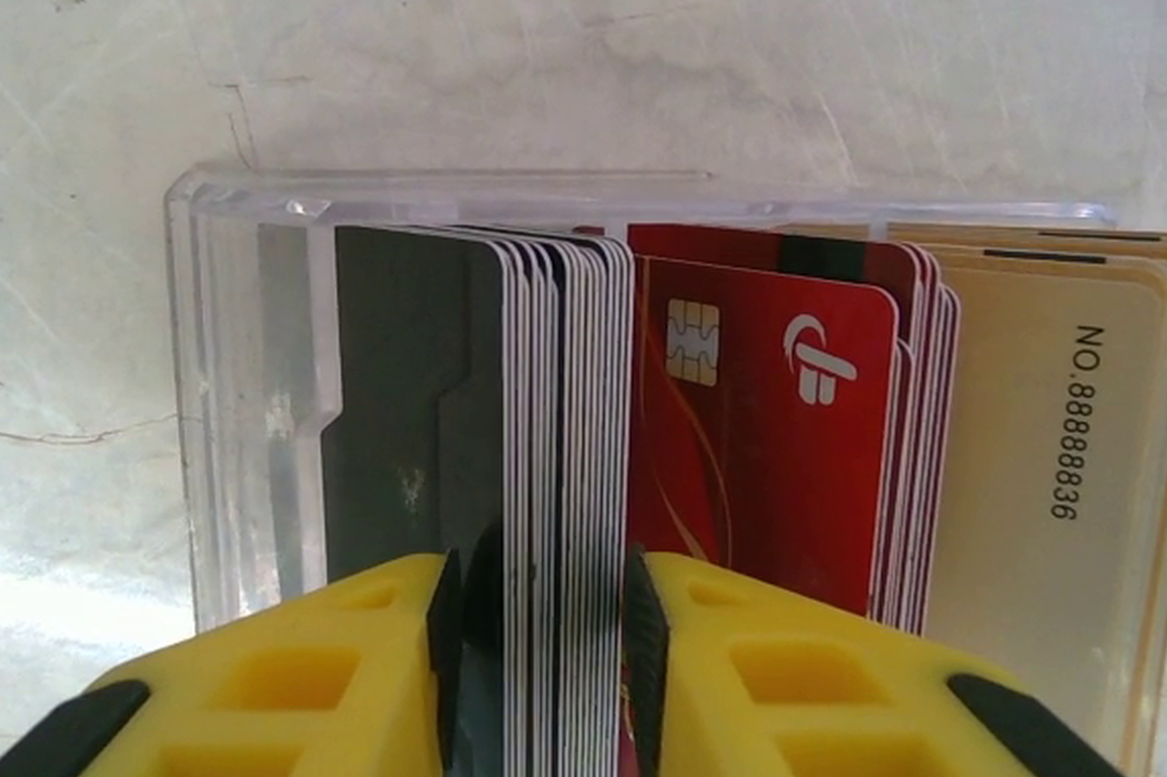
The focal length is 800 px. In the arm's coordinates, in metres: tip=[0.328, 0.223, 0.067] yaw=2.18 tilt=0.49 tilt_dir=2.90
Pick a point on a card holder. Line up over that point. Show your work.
Card holder: pixel (218, 394)
Going straight down, the gripper lands at: (543, 595)
Gap right in the image ≈ -0.034 m
Gap up in the image ≈ 0.014 m
Image right, in the arm's axes = (cos(yaw), sin(yaw)) = (cos(2.18), sin(2.18)) = (-0.572, 0.820)
Image up, in the arm's axes = (-sin(yaw), cos(yaw)) = (-0.820, -0.572)
Move = gap right × image right + gap up × image up = -0.034 × (-0.572, 0.820) + 0.014 × (-0.820, -0.572) = (0.008, -0.036) m
Goal = tip + move = (0.328, 0.223) + (0.008, -0.036) = (0.336, 0.187) m
Distance to move = √(0.008² + (-0.036)²) = 0.037 m
Lined up before the move (within 0.02 m)? 0.037 ≥ 0.02, so no
